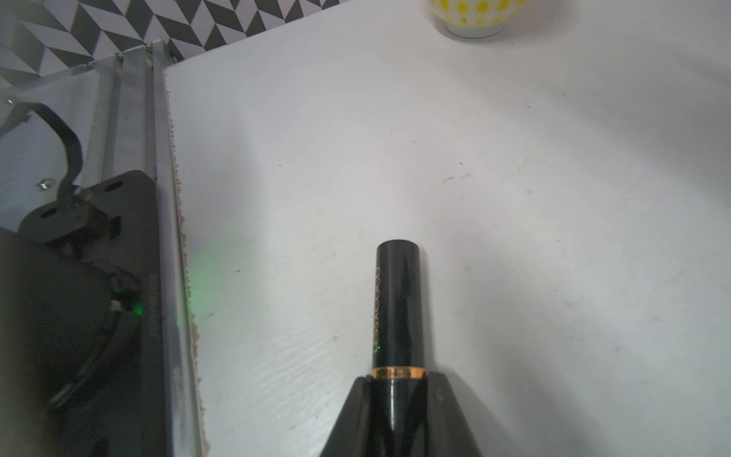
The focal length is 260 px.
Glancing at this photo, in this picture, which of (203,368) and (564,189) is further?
(564,189)

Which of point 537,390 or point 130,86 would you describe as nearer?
point 537,390

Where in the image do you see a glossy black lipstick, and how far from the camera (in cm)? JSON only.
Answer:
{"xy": [398, 308], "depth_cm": 10.0}

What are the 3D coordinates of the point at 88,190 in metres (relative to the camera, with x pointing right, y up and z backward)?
(-0.178, 0.028, -0.152)

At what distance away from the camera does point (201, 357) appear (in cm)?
11.9

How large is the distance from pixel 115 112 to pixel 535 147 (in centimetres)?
32.5

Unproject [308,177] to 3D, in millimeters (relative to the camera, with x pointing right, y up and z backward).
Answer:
(-51, 39, -168)

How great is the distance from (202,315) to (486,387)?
13.7 cm

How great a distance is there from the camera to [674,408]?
9.6 centimetres

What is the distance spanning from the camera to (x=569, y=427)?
95 millimetres

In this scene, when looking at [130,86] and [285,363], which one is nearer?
[285,363]

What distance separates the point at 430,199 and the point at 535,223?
5.7 centimetres

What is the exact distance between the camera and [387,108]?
0.198 metres

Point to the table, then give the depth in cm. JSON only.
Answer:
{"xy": [514, 197], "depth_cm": 14.8}

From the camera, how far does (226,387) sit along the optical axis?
0.112m

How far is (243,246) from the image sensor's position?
5.76 inches

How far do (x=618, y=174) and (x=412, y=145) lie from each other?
0.404ft

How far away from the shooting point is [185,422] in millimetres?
105

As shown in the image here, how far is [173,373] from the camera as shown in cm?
11.3
